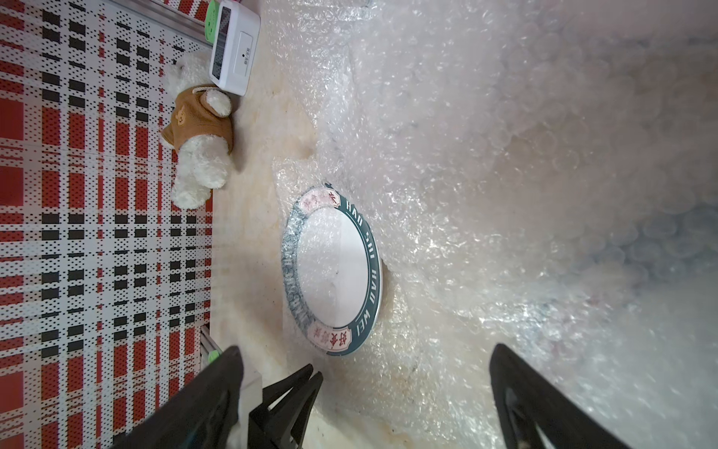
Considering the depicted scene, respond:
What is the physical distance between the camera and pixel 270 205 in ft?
1.376

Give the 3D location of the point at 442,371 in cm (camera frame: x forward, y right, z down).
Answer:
(20.1, 6.7, 11.1)

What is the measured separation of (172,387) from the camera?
2.223ft

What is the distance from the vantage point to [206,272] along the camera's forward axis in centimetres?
72.7

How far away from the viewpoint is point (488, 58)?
177 millimetres

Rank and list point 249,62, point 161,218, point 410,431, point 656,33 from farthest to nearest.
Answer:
1. point 161,218
2. point 249,62
3. point 410,431
4. point 656,33

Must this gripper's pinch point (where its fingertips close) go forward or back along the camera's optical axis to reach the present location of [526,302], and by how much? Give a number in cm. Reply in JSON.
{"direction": "forward", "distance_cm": 6.7}

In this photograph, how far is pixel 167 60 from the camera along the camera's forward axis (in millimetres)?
637

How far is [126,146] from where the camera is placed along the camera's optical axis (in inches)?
23.17

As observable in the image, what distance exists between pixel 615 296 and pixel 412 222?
0.423 feet

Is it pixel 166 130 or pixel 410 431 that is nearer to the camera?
pixel 410 431

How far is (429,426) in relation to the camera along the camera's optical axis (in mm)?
210

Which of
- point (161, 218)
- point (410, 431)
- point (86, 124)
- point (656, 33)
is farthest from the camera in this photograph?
point (161, 218)

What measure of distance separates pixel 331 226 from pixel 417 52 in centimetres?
18.2

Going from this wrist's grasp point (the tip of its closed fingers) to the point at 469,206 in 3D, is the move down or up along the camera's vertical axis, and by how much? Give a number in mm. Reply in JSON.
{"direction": "up", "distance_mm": 61}

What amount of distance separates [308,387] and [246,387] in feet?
0.302

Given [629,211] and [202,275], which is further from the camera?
[202,275]

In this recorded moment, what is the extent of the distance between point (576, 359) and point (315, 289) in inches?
9.88

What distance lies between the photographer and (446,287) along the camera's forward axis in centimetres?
19.8

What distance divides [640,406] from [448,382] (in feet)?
0.347

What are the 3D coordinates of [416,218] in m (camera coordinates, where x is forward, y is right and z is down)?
(0.216, 0.049, -0.003)

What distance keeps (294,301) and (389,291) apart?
0.168 m

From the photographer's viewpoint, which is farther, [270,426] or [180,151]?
[180,151]

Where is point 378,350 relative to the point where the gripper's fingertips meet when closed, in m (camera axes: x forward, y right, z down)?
(0.155, 0.019, 0.068)

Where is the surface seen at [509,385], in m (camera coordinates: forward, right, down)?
(0.086, 0.052, 0.052)

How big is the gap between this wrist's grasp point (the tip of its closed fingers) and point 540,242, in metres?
0.135

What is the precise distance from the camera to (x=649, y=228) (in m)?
0.127
